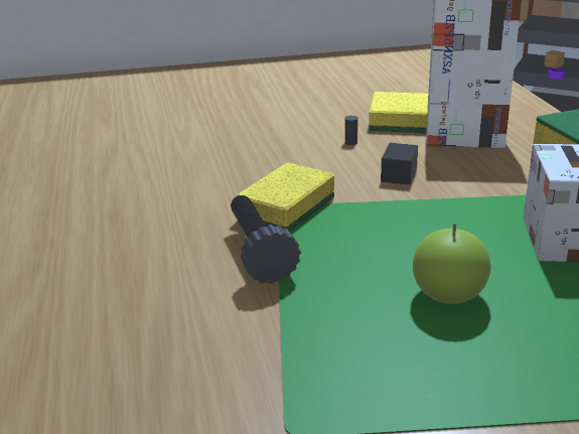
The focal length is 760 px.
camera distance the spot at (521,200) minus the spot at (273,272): 12.3 centimetres.
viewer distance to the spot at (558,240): 64.4 centimetres.
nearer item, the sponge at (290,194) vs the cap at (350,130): The sponge.
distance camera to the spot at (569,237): 64.1 centimetres.
